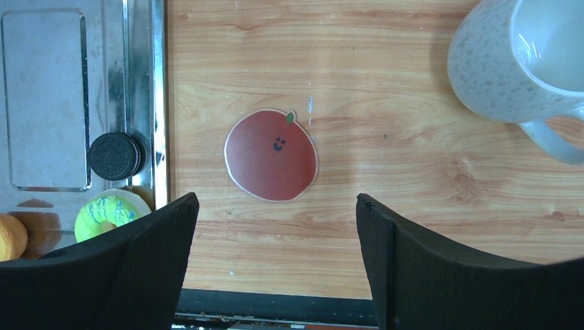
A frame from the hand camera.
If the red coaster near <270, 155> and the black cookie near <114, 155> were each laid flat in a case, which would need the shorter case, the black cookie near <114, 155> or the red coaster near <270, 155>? the black cookie
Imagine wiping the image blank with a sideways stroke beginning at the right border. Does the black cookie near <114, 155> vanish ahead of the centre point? no
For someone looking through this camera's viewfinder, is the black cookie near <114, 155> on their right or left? left
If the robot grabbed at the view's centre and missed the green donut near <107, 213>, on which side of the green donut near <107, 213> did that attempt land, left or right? right
